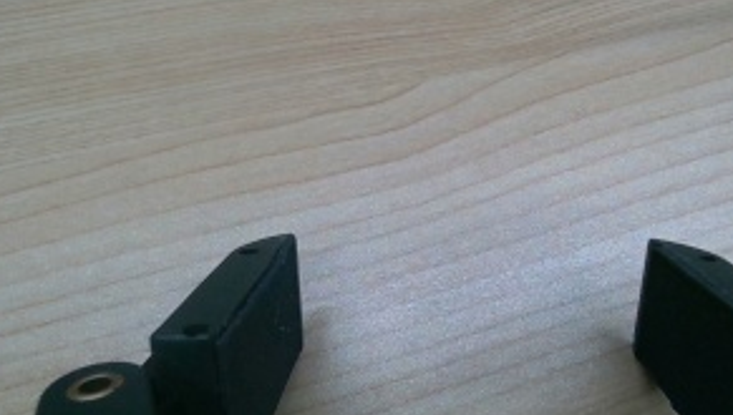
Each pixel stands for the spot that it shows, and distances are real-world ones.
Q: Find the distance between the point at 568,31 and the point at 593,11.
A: Somewhere around 1.2 centimetres.
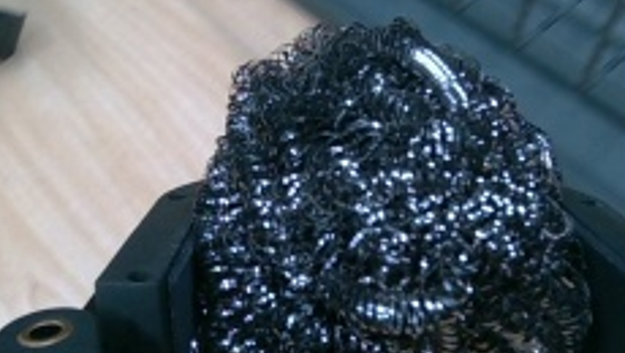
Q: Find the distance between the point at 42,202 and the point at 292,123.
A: Somewhere around 19.0 centimetres.
